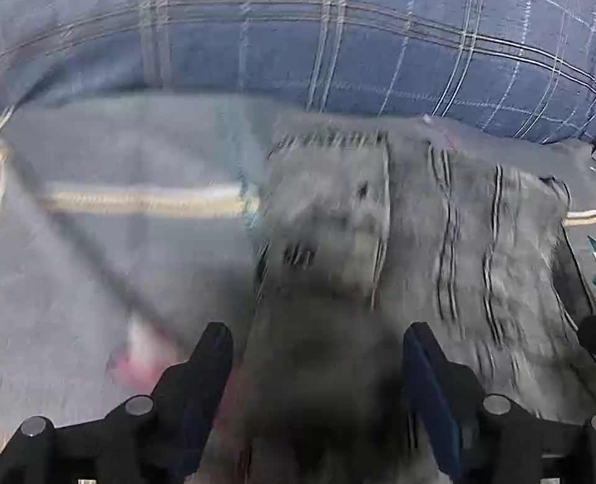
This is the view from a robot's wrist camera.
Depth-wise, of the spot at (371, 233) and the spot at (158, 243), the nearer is the spot at (371, 233).
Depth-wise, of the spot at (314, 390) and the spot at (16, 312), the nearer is the spot at (314, 390).
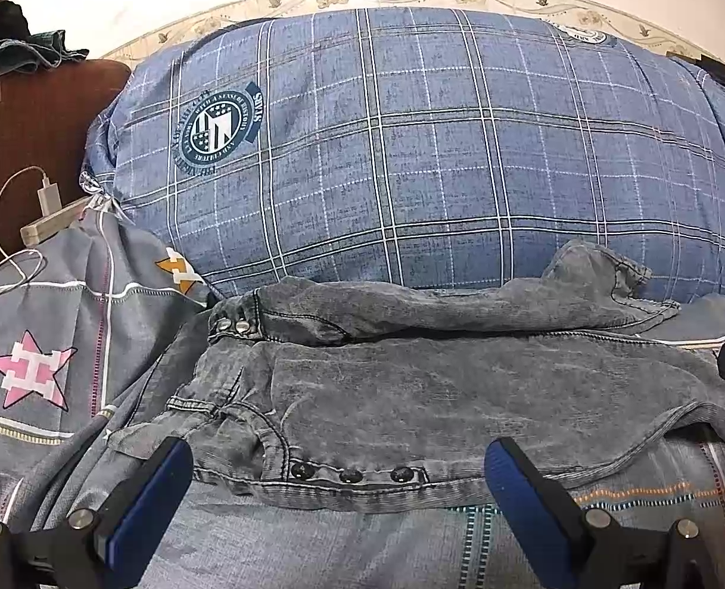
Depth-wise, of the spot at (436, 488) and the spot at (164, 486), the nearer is the spot at (164, 486).
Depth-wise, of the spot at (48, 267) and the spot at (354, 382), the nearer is the spot at (354, 382).
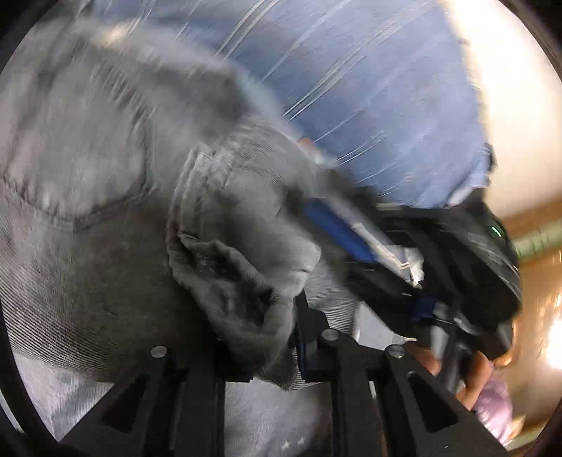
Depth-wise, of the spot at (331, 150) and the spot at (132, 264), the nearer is the spot at (132, 264).
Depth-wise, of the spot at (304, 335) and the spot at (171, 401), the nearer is the spot at (171, 401).
